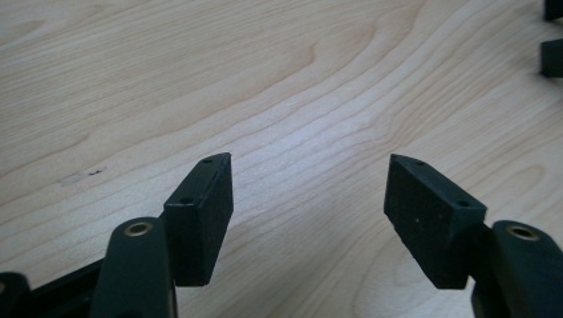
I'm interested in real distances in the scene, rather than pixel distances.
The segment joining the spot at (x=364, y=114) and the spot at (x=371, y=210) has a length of 5.4cm.
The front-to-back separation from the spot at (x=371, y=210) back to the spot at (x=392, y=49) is 5.5cm.
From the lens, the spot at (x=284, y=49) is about 17.4cm away.
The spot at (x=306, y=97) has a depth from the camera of 15.7cm.
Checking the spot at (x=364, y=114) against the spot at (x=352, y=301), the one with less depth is the spot at (x=352, y=301).
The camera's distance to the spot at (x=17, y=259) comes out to 10.7cm.
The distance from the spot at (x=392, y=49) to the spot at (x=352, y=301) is 15.1cm.
